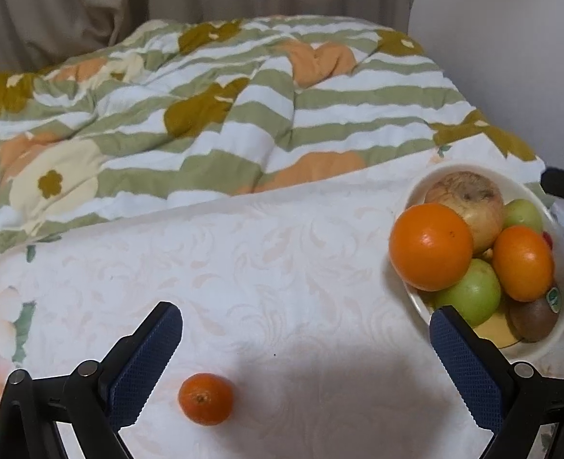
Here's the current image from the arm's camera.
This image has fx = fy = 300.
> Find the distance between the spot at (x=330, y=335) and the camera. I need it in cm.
20.9
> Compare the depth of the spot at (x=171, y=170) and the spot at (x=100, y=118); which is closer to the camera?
spot at (x=171, y=170)
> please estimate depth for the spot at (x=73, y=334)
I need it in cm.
20.6
